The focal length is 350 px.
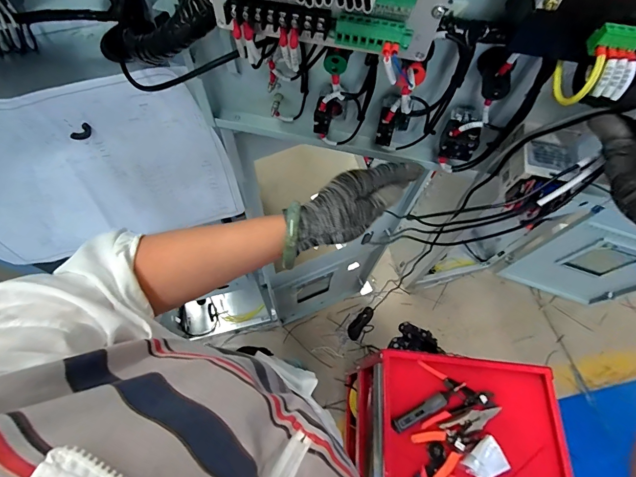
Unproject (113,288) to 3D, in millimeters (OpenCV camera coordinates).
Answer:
(-179, 43, 296)

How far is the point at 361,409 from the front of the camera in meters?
1.246

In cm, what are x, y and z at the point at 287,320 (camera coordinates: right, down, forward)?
(-16.3, 40.8, 179.9)

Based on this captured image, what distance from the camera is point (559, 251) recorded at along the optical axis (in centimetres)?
161.5

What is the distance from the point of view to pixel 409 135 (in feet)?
1.321

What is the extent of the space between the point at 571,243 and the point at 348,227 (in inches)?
62.16

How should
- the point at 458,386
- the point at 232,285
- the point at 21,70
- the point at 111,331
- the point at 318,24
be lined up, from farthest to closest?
the point at 232,285 → the point at 458,386 → the point at 21,70 → the point at 111,331 → the point at 318,24

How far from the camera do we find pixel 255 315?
1787 millimetres

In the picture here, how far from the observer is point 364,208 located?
0.348 metres

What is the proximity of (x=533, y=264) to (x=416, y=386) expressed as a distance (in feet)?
3.675

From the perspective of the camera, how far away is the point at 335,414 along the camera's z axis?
1.678m

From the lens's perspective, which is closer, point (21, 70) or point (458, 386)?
point (21, 70)

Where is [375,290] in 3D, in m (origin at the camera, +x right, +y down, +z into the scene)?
(0.298, 0.268, 1.951)

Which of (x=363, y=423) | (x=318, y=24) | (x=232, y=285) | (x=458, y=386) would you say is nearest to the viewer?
(x=318, y=24)

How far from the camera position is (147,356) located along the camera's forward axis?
26.1cm

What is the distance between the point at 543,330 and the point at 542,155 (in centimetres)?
184.4

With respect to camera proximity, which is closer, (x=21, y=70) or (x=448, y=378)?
(x=21, y=70)

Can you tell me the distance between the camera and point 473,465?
2.871 ft

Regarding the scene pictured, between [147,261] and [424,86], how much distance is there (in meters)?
0.314

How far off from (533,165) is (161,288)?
13.95 inches

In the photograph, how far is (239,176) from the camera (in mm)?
551

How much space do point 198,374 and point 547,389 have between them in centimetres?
98.9

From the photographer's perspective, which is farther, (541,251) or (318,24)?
(541,251)
